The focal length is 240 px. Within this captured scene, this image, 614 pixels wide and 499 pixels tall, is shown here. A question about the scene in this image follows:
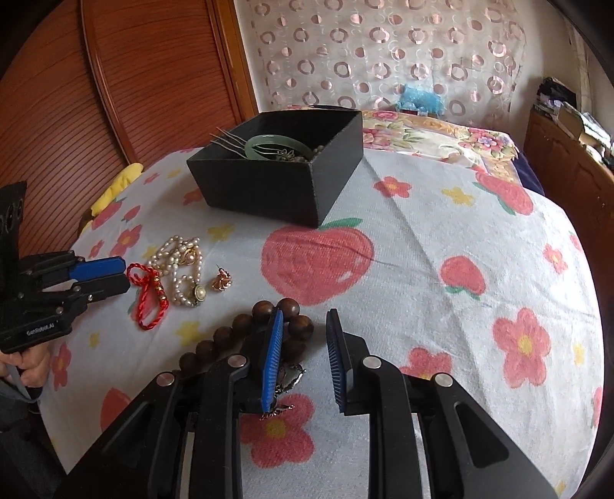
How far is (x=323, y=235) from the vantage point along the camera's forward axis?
0.573 feet

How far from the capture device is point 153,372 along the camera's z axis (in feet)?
0.39

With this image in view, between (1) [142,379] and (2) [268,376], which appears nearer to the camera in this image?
(2) [268,376]

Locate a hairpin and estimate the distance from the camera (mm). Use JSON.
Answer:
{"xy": [226, 140], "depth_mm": 209}

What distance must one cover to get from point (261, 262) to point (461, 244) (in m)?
0.15

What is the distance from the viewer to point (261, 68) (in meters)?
1.64

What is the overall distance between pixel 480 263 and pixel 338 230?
0.364 feet

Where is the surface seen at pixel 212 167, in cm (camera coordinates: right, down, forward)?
(-7.8, -7.6, 17.6)

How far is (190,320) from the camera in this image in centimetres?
14.3

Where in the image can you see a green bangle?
(276, 144)

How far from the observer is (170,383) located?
0.06 m

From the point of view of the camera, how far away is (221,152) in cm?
21.3

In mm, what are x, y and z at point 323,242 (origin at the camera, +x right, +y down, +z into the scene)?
(12, -12, 170)

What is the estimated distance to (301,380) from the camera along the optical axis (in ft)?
0.36

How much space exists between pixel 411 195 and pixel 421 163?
2.78 inches

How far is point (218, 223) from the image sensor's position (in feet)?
0.67

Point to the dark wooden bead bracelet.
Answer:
(246,326)

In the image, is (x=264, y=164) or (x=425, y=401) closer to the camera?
(x=425, y=401)

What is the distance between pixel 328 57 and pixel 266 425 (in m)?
2.17

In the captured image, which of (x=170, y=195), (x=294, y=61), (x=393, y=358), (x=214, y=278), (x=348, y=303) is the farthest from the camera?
(x=294, y=61)
